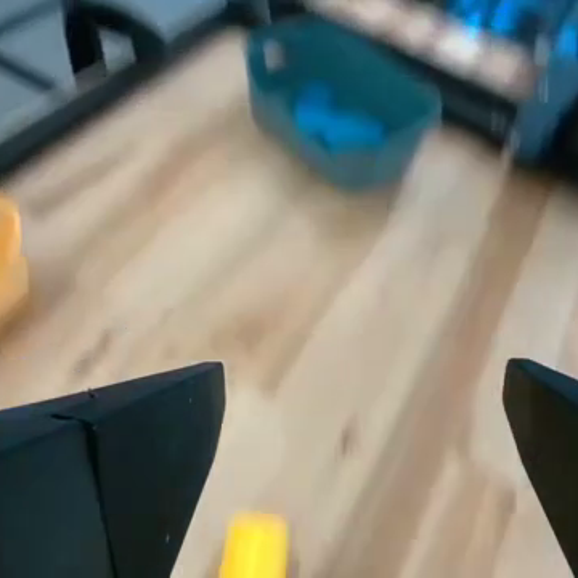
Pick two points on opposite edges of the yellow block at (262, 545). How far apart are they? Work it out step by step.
Actual size ~ 3.2 cm
Endpoints: (223, 545), (291, 545)
Size in the image = 291 - 223 = 68 px
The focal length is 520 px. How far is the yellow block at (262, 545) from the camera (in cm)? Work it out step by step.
Distance from the camera = focal length * actual size / size in the image = 520 * 3.2 / 68 = 24.5 cm
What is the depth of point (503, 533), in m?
0.287
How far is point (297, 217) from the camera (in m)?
0.397
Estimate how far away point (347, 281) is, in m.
0.369
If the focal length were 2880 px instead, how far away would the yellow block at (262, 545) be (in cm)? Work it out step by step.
Distance from the camera = focal length * actual size / size in the image = 2880 * 3.2 / 68 = 135.5 cm
